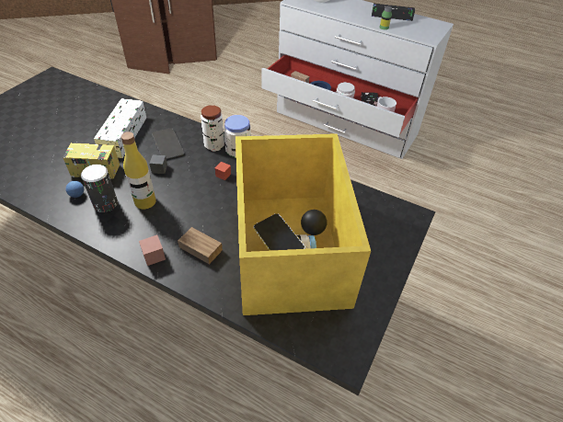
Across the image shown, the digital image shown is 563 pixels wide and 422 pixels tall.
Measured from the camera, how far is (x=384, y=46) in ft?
6.596

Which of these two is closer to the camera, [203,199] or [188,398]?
[203,199]

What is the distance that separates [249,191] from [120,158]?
0.444 meters

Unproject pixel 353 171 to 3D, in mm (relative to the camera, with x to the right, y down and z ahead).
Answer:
(375, -206, 2285)

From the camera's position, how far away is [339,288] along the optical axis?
0.962 metres

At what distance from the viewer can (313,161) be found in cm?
117.2

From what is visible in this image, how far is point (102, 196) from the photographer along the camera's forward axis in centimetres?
116.5

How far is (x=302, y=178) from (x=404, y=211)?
1.013 feet

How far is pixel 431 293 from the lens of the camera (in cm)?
179.1

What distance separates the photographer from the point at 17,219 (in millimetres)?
1984

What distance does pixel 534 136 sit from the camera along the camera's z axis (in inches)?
100.31

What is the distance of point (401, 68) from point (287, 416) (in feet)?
5.103

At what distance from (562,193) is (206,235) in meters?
1.959

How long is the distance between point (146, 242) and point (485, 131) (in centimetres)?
219.4

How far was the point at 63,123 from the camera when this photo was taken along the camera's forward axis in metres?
1.476

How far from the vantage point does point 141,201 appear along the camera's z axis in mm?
1203

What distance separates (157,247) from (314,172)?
456 mm

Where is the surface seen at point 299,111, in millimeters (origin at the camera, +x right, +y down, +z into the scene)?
(103, -568, 2514)

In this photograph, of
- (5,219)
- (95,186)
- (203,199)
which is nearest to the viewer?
(95,186)

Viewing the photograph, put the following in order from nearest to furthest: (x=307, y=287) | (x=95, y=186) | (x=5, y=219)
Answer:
(x=307, y=287) < (x=95, y=186) < (x=5, y=219)

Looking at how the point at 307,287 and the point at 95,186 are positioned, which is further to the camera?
the point at 95,186

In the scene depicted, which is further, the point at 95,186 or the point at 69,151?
the point at 69,151

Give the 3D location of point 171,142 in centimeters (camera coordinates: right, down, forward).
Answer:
(-35.3, -21.9, 141.3)
